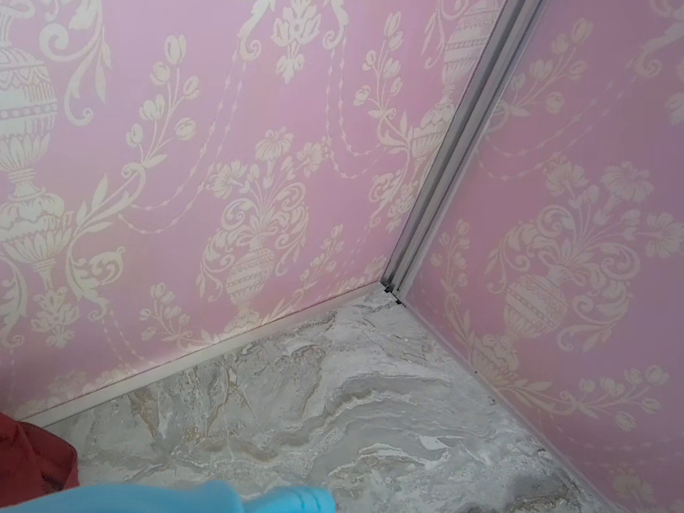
- Tell me the distance between the camera and the surface at x=671, y=162. [mm] Number only.
= 635
- depth check: the surface at x=460, y=263 beyond the surface at x=376, y=162?
= yes
- Let me know the depth of the surface at x=529, y=108. [mm] Number only.
= 726
- So how far is the surface at x=671, y=162 from the surface at x=457, y=100? [mm] Number only.
= 243
- How long would a straight line from the surface at x=506, y=8 to the surface at x=460, y=263 be? [mm] Number only.
= 343
- what is distance between the surface at x=588, y=429 and the surface at x=376, y=162
[mm] Number only.
= 452
